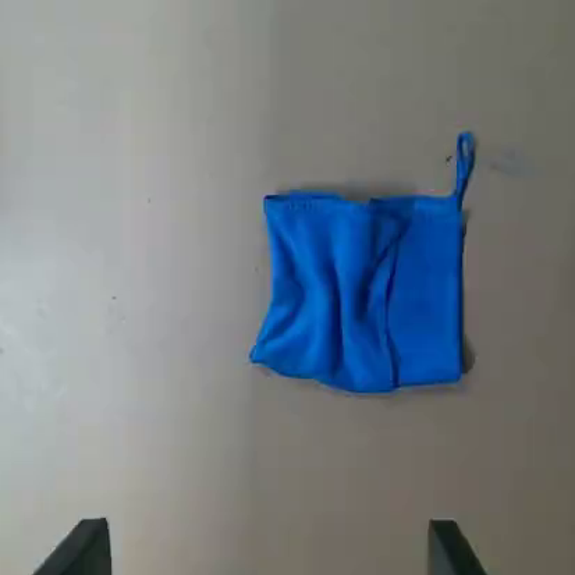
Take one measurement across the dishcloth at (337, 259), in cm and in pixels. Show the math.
Physical size: about 14.3 cm
Endpoints: (270, 257), (461, 265)
Apparent size = sqrt((461 - 270)^2 + (265 - 257)^2) = 191 px
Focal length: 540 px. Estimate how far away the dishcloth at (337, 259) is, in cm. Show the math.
Depth = focal length * physical size / apparent size = 540 * 14.3 / 191 = 40.4 cm
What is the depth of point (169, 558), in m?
0.483
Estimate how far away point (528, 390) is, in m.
0.431
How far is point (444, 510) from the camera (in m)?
0.460
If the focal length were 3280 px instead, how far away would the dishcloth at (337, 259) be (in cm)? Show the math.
Depth = focal length * physical size / apparent size = 3280 * 14.3 / 191 = 245.6 cm
